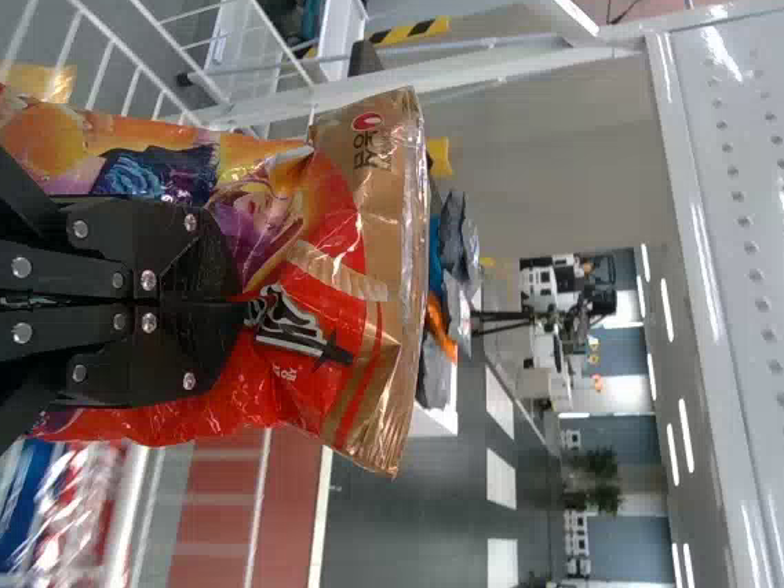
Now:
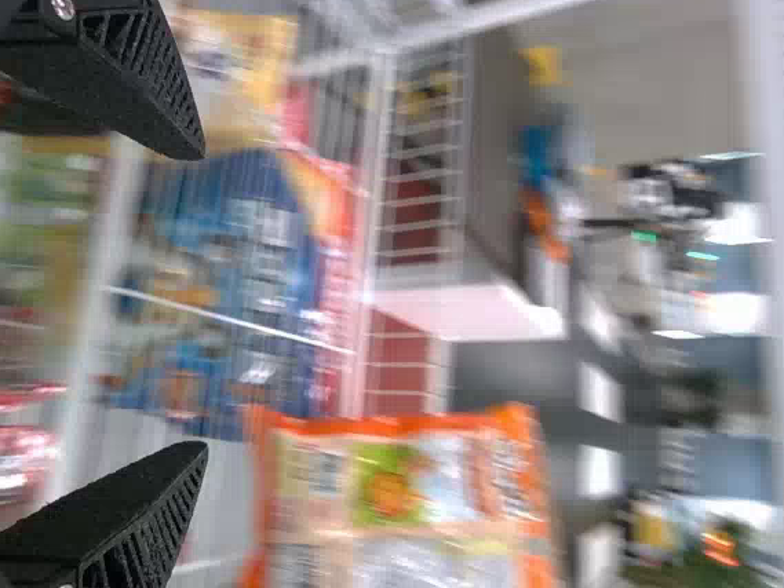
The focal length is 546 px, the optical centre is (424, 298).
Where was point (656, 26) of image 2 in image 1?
[545, 127]
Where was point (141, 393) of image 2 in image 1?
out of view
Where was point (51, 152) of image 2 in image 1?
out of view
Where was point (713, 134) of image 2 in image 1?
[601, 230]
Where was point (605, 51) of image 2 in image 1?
[497, 147]
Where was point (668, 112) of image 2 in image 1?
[559, 208]
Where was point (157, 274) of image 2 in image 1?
out of view
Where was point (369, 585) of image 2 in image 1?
out of view
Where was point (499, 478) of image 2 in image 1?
out of view
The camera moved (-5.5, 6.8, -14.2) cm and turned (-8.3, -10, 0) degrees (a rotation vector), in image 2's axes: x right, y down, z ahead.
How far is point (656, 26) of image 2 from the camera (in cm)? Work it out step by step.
In image 1: (545, 127)
Lens distortion: small
With the camera's turn undone = (545, 127) rotated by (8.3, 10, 0) degrees = (661, 22)
Parallax in x = 661 - 656 = 5 px, too small to triangulate
Estimated depth ≈ 165.7 cm
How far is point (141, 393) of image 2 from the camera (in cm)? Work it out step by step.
In image 1: out of view, so can't triangulate
Estimated depth ≈ 47.5 cm
